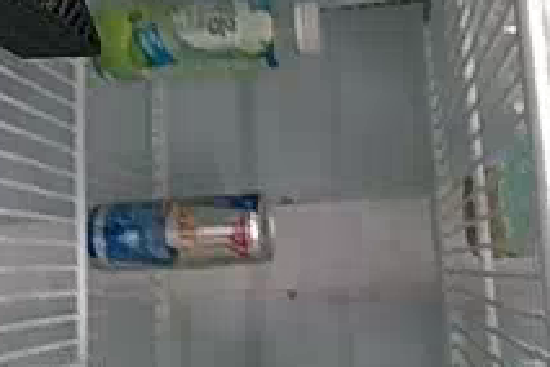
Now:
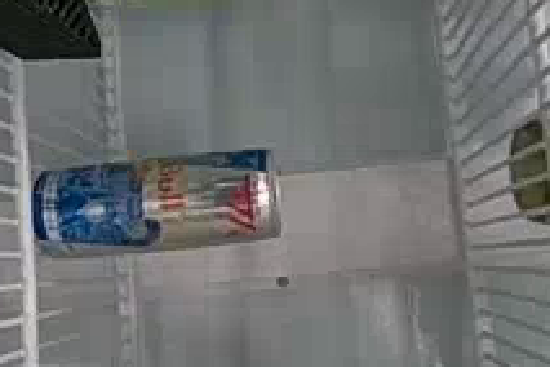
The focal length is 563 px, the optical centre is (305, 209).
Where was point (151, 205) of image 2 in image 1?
[171, 235]
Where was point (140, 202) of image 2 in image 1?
[164, 233]
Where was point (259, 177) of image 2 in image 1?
[251, 216]
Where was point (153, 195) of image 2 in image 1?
[173, 227]
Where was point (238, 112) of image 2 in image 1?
[259, 151]
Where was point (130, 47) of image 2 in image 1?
[173, 96]
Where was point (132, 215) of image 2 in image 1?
[158, 242]
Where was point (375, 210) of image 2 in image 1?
[369, 237]
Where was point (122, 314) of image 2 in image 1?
[157, 316]
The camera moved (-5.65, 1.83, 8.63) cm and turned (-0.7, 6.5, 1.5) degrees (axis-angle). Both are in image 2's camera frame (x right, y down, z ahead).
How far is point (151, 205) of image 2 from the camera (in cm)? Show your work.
Same point in image 1: (171, 235)
Lens distortion: small
Without the rotation = (171, 235) rotated by (0.7, -6.5, -1.5) degrees = (102, 233)
Parallax in x = 102 - 151 = -49 px
Pixels from centre = 102 - 305 = -203 px
Depth = (focal length * move right - pixels from centre * move ahead) / parallax = (563 * (-5.65) - (-203) * 8.63) / (-49) = (-3180.95 - (-1751.89)) / (-49) = -1429.06 / (-49) = 29.2 cm
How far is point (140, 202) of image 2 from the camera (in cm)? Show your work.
Same point in image 1: (164, 233)
Lens distortion: small
Without the rotation = (164, 233) rotated by (0.7, -6.5, -1.5) degrees = (95, 232)
Parallax in x = 95 - 140 = -45 px
Pixels from centre = 95 - 305 = -210 px
Depth = (focal length * move right - pixels from centre * move ahead) / parallax = (563 * (-5.65) - (-210) * 8.63) / (-45) = (-3180.95 - (-1812.3)) / (-45) = -1368.65 / (-45) = 30.4 cm
